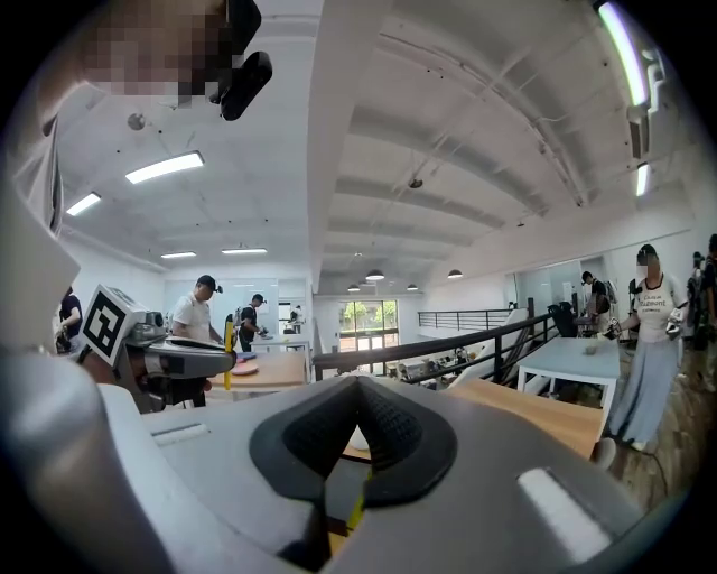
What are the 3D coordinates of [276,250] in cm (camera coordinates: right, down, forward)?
(-263.7, -121.0, 497.7)

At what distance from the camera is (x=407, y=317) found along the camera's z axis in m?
7.149

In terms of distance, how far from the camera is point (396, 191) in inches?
129.32

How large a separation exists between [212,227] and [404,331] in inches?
307.77

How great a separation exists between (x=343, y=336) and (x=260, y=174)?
6006 millimetres

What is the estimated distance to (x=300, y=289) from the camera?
545.2 centimetres

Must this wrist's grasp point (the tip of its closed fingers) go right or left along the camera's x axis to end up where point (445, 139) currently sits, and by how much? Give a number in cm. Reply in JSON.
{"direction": "right", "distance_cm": 93.9}

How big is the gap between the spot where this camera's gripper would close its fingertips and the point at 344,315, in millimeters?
6808

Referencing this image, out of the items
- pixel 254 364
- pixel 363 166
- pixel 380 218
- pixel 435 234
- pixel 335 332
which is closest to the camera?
pixel 254 364

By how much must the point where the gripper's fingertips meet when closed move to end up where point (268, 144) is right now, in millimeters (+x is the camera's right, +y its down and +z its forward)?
(-1323, -2168, 1736)

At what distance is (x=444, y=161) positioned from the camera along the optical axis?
6.942 ft

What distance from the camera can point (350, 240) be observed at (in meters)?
5.305

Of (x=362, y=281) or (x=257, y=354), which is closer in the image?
(x=257, y=354)

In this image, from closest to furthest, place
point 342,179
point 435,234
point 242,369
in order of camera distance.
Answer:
point 242,369, point 342,179, point 435,234

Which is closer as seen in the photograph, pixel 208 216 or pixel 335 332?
pixel 208 216

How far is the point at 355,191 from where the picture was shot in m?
3.094

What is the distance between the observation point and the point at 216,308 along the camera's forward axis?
427.9 cm

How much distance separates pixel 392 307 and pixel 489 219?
499.3 centimetres

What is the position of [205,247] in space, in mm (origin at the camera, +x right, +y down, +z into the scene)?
(-5045, -1364, 4336)

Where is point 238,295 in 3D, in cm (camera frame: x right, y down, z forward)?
(-371.3, 20.5, 453.3)

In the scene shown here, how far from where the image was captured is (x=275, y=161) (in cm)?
221.9

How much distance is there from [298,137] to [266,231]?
10.549 ft

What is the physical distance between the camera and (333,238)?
199.22 inches

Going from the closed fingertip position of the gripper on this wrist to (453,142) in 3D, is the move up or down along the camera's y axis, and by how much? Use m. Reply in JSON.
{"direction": "up", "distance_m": 2.248}

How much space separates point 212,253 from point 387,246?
233.03 inches

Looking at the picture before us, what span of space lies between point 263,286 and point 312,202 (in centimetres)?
438.6

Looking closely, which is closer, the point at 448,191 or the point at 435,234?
the point at 448,191
